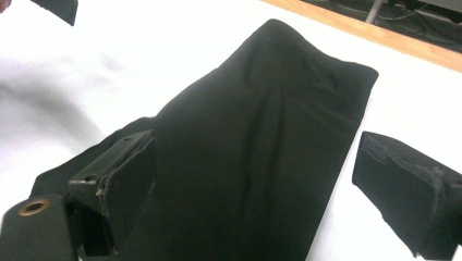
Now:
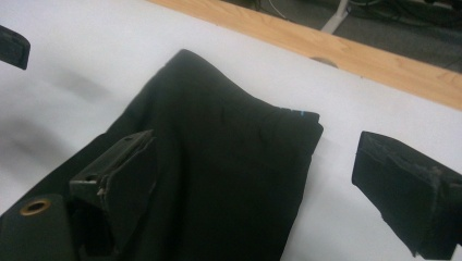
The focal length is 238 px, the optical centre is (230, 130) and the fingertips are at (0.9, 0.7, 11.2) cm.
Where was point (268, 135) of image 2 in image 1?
[338, 77]
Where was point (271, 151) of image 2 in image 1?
[341, 87]
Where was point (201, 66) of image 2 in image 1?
[286, 30]
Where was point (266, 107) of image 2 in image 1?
[336, 60]
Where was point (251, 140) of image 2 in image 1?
[325, 80]
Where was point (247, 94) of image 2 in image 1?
[321, 51]
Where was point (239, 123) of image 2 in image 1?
[316, 68]
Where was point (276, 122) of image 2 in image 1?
[344, 70]
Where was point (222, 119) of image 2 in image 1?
[304, 65]
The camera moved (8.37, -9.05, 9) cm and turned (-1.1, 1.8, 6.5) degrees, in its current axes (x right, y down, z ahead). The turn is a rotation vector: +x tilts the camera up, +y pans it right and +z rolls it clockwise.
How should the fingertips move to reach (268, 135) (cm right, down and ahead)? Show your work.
Match in image 1: (338, 77)
Lens distortion: small
Without the rotation = (338, 77) rotated by (1.1, -1.8, -6.5) degrees = (323, 62)
Parallax in y = 62 - 135 = -73 px
Pixels from centre = 62 - 130 = -68 px
Depth = (focal length * move down - pixels from centre * move ahead) / parallax = (238 * (-9.05) - (-68) * 9) / (-73) = (-2153.9 - (-612)) / (-73) = -1541.9 / (-73) = 21.1 cm
Right of the camera = (x - centre x) * depth / focal length = (268 - 230) * 21.1 / 238 = 3.4 cm
Down from the camera = (y - centre y) * depth / focal length = (135 - 130) * 21.1 / 238 = 0.4 cm
Offset = (right, down, depth) - fingertips = (3.4, 0.4, 21.1) - (0.9, 0.7, 11.2) = (2.5, -0.3, 9.9) cm
If I closed now, would that point be between the fingertips? no
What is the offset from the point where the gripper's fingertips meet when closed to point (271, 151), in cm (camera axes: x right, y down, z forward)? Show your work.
Match in image 1: (341, 87)
Lens distortion: small
Without the rotation = (341, 87) rotated by (1.1, -1.8, -6.5) degrees = (327, 71)
Parallax in y = 71 - 151 = -80 px
Pixels from centre = 71 - 130 = -59 px
Depth = (focal length * move down - pixels from centre * move ahead) / parallax = (238 * (-9.05) - (-59) * 9) / (-80) = (-2153.9 - (-531)) / (-80) = -1622.9 / (-80) = 20.3 cm
Right of the camera = (x - centre x) * depth / focal length = (271 - 230) * 20.3 / 238 = 3.5 cm
Down from the camera = (y - centre y) * depth / focal length = (151 - 130) * 20.3 / 238 = 1.8 cm
Offset = (right, down, depth) - fingertips = (3.5, 1.8, 20.3) - (0.9, 0.7, 11.2) = (2.6, 1.1, 9.1) cm
If I closed now, would that point be between the fingertips? no
